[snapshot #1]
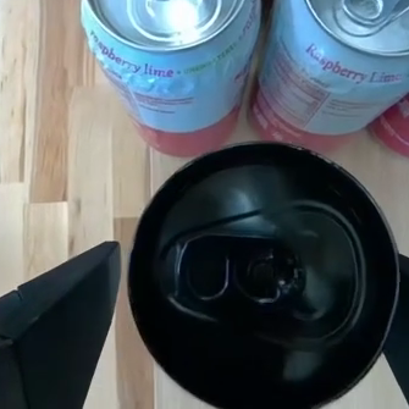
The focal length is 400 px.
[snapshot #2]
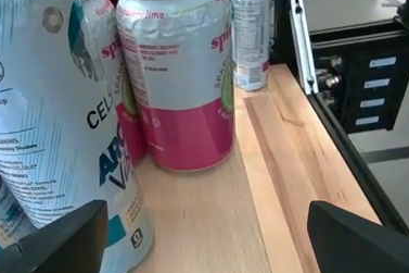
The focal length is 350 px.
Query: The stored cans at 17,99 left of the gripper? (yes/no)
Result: yes
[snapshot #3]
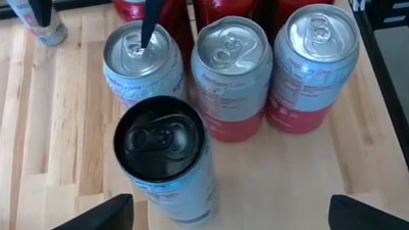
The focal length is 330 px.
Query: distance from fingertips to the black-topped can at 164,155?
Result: about 0.08 metres
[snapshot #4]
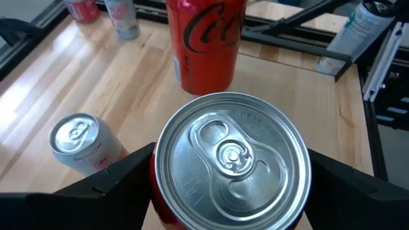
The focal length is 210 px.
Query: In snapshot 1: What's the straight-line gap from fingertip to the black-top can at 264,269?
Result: about 0.03 metres
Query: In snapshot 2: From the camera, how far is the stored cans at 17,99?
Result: about 0.11 metres
